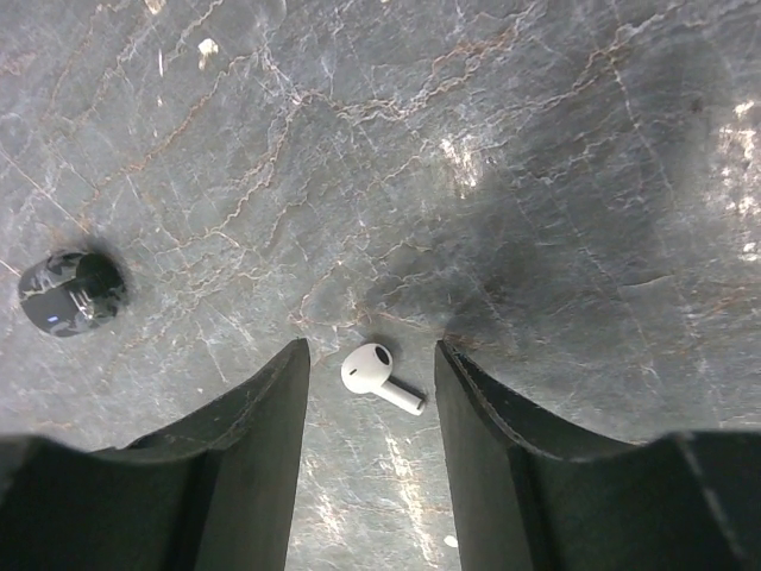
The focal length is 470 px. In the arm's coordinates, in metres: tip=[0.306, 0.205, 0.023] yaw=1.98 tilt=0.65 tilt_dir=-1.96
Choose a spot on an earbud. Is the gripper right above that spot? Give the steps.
Earbud: pixel (365, 369)
Going straight down, the gripper lands at: (390, 333)
Error right in the image: about -0.005 m
Error up in the image: about -0.011 m
Image right, in the arm's axes = (cos(yaw), sin(yaw)) = (cos(1.98), sin(1.98)) = (-0.398, 0.917)
Image up, in the arm's axes = (-sin(yaw), cos(yaw)) = (-0.917, -0.398)
Move = error right * image right + error up * image up = -0.005 * (-0.398, 0.917) + (-0.011) * (-0.917, -0.398) = (0.012, 0.000) m
New position = tip + move = (0.306, 0.205) + (0.012, 0.000) = (0.318, 0.205) m
Length of the move = sqrt(0.012^2 + 0.000^2) = 0.012 m
Lined up (within 0.02 m)? 0.012 < 0.02, so yes
